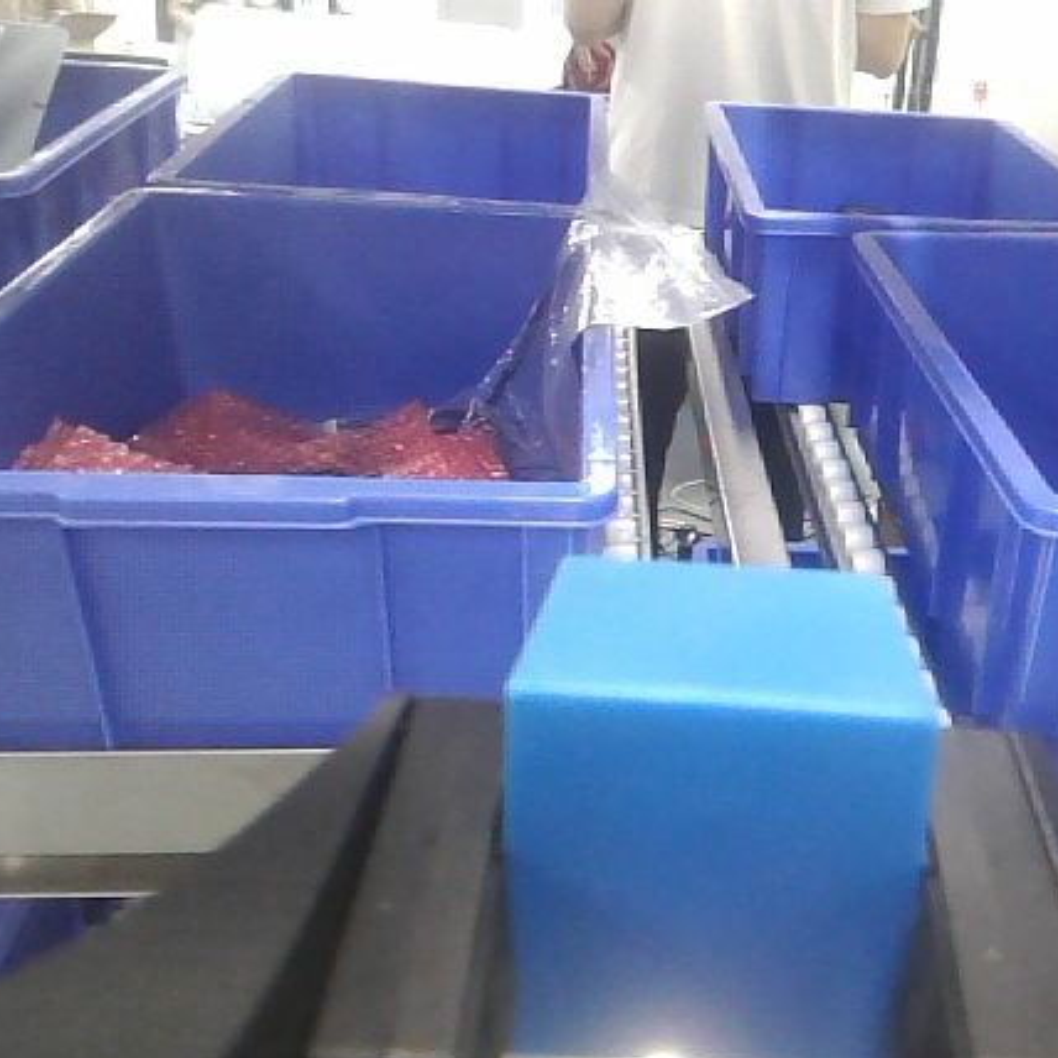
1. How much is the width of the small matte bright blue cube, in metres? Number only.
0.032
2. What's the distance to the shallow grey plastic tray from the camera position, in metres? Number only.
1.202
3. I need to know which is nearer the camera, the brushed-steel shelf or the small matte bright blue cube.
small matte bright blue cube
